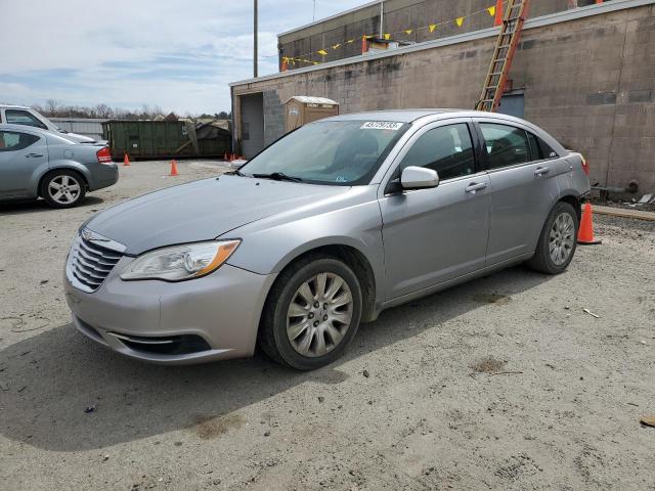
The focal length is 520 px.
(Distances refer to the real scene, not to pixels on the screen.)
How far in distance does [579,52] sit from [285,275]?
9.42 metres

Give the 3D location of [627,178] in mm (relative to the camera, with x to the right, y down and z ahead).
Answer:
(5469, -1220, 9492)

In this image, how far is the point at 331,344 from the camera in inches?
131

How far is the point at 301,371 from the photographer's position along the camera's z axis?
324 centimetres

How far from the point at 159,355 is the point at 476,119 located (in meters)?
3.12

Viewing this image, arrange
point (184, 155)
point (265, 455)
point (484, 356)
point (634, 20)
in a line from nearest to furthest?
point (265, 455) < point (484, 356) < point (634, 20) < point (184, 155)

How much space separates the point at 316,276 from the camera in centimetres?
315

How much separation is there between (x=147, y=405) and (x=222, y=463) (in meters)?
0.73

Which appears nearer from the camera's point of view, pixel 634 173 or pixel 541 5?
pixel 634 173

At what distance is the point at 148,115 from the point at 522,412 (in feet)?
170

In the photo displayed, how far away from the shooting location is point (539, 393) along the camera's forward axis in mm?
3020

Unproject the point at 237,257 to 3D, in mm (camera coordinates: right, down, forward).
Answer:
(-494, 65, 2875)

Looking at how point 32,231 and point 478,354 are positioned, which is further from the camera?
point 32,231

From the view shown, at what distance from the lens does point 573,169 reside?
5176 millimetres

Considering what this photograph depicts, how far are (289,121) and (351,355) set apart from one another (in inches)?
432

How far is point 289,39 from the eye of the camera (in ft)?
120

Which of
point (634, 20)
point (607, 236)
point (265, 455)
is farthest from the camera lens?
point (634, 20)

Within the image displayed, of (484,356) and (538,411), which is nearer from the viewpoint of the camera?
(538,411)

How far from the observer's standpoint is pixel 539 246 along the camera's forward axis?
4934mm

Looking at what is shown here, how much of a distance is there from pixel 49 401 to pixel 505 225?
11.7 ft

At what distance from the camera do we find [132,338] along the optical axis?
9.34ft

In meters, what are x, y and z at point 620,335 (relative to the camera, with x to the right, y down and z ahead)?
(2.15, 0.66, 3.82)

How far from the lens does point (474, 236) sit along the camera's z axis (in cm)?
411
